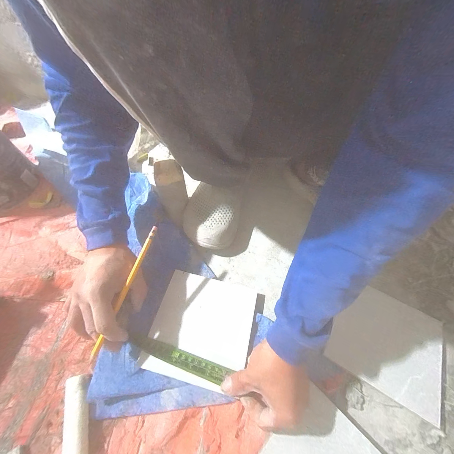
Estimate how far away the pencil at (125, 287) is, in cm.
28.5
